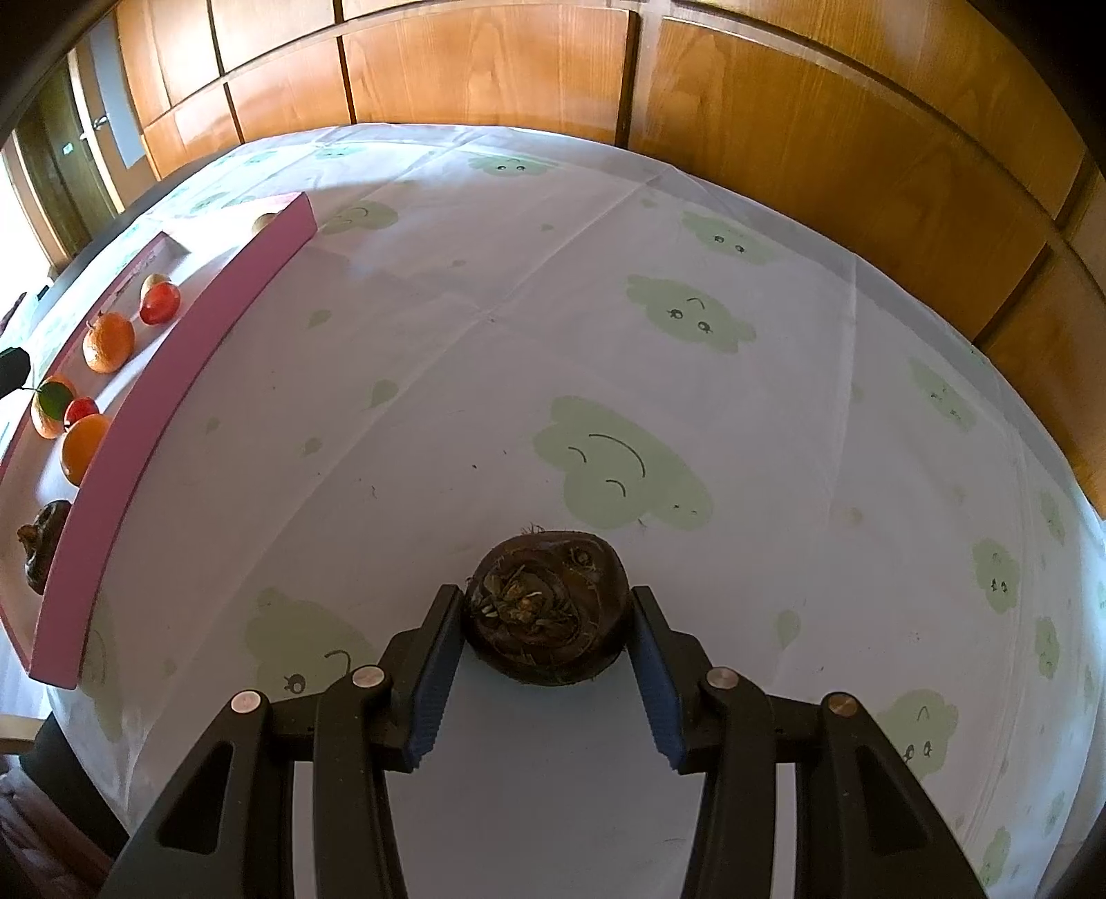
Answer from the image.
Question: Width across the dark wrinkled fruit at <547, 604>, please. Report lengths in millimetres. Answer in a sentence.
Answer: The span of the dark wrinkled fruit at <547, 604> from edge to edge is 44 millimetres.

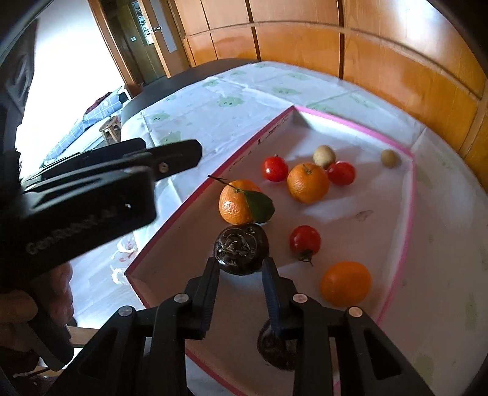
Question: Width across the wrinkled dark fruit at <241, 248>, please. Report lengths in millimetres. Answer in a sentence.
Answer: The span of the wrinkled dark fruit at <241, 248> from edge to edge is 44 millimetres.

